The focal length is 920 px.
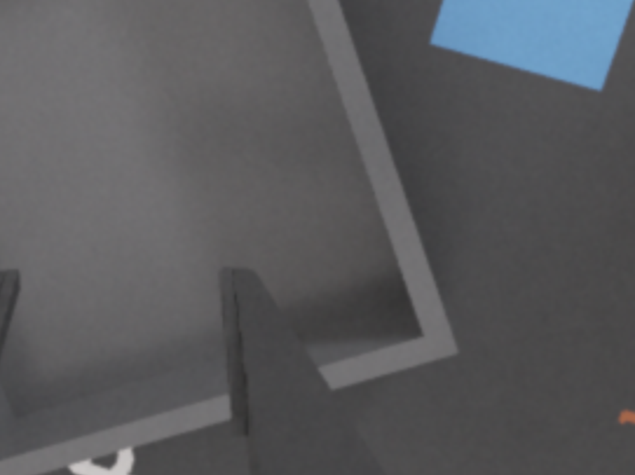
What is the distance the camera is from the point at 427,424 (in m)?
0.296

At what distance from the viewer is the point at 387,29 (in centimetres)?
26.5

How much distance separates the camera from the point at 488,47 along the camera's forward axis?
267mm

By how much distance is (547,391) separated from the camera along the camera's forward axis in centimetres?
29.4

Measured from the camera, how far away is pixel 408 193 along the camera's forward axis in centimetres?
27.7

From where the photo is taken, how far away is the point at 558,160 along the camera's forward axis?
0.904ft

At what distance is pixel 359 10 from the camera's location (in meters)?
0.263

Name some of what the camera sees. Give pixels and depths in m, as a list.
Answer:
- tray [111, 118]: 0.267 m
